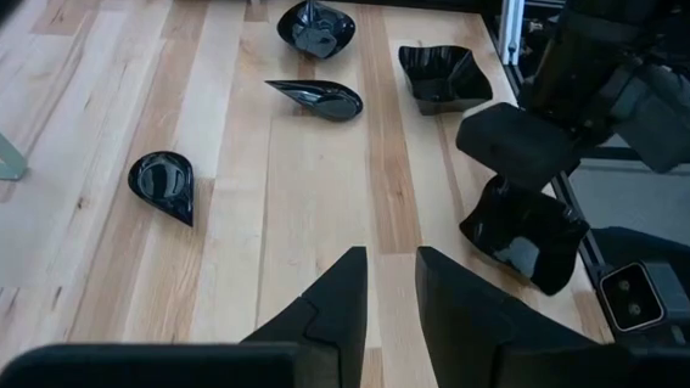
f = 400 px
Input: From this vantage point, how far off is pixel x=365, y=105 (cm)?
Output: 42.0 cm
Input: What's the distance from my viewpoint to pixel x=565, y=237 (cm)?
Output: 31.2 cm
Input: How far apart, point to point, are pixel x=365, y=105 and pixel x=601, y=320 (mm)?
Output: 292 mm
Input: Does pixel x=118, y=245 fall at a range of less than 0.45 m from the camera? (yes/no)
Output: yes
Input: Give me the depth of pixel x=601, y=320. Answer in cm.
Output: 30.6 cm
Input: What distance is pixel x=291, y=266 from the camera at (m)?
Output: 0.309 m
